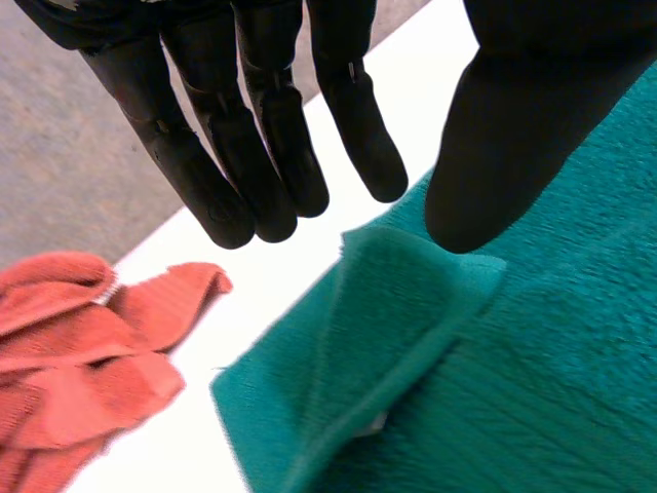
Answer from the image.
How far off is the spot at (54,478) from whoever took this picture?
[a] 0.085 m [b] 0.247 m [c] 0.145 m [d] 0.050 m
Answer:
b
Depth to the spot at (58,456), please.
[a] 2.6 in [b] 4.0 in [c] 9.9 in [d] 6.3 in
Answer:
c
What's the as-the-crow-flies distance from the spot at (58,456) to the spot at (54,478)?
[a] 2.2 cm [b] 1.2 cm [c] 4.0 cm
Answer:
b
